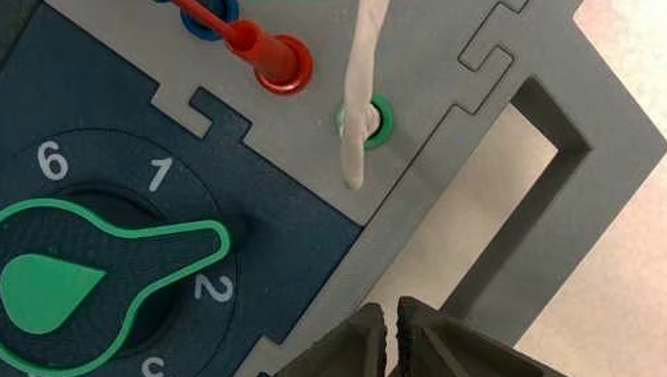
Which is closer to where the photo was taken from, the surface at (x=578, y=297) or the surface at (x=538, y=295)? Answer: The surface at (x=538, y=295)
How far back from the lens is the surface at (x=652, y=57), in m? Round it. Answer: Approximately 0.21 m
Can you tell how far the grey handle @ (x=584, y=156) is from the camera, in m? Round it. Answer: Approximately 0.13 m
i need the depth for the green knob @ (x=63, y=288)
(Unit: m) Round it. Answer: Approximately 0.13 m
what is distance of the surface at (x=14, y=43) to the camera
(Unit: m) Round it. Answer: Approximately 0.15 m
